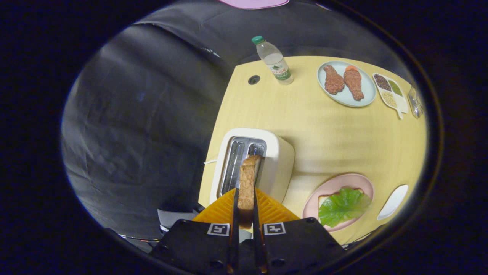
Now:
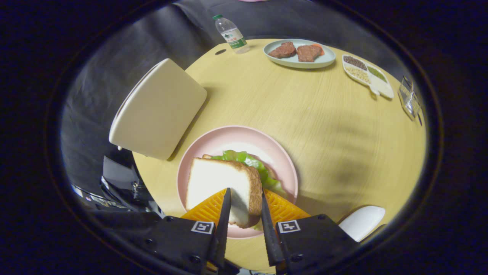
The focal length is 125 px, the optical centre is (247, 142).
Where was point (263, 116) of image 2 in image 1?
[351, 158]
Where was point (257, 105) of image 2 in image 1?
[344, 150]
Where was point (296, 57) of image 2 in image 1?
[347, 90]
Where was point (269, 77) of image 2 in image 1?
[340, 119]
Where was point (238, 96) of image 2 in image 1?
[325, 143]
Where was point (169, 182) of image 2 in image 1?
hidden
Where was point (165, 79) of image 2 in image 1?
[283, 155]
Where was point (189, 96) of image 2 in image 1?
[291, 156]
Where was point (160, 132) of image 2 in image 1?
[281, 196]
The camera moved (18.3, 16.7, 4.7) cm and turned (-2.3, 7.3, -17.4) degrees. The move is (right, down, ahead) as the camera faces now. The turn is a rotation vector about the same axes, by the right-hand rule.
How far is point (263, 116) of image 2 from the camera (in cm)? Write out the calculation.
Same point in image 1: (351, 158)
Lens distortion: too large to triangulate
Estimated depth ≈ 22.5 cm
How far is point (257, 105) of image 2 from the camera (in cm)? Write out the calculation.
Same point in image 1: (344, 150)
Lens distortion: too large to triangulate
Estimated depth ≈ 23.9 cm
